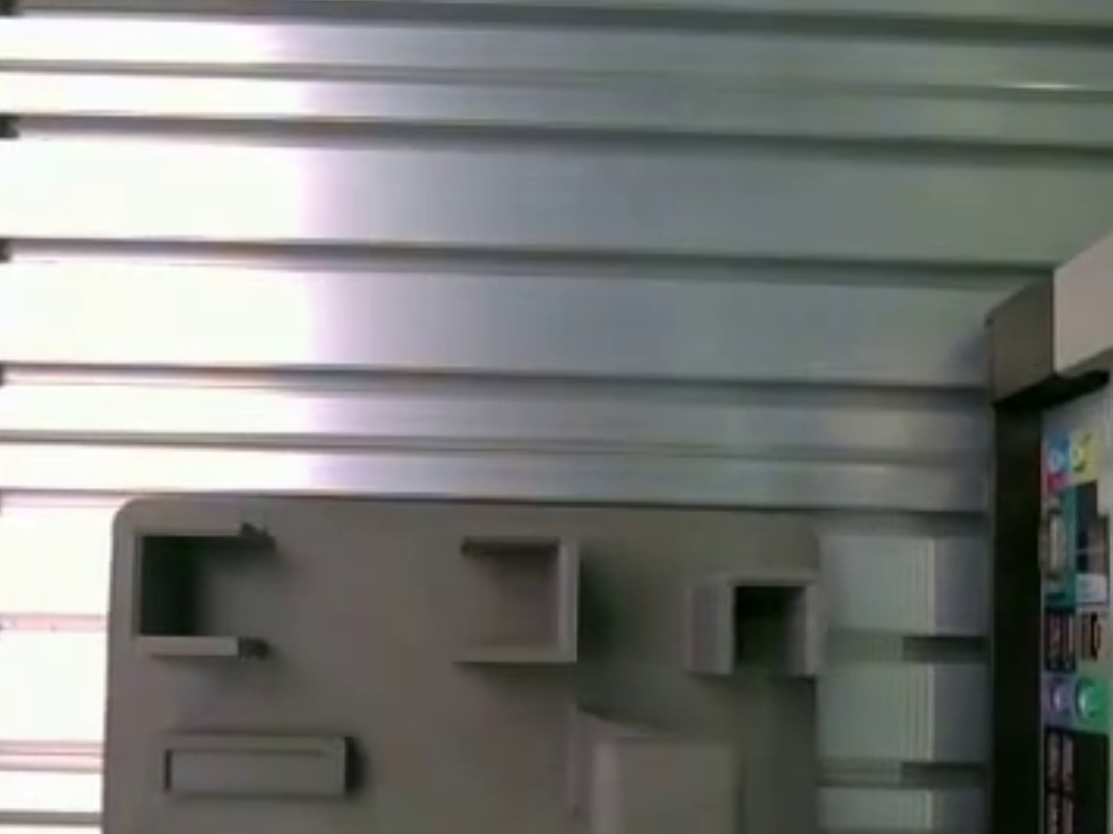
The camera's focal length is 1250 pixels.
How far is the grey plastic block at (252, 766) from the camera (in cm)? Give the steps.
Actual size ≈ 5.4 cm
Edge pixels: (164, 766), (346, 766)
Size in pixels = 346 - 164 = 182 px
Depth = focal length · actual size / size in pixels = 1250 · 5.4 / 182 = 37.1 cm
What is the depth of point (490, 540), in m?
0.350
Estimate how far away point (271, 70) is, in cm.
39.5
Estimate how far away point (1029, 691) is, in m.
0.373
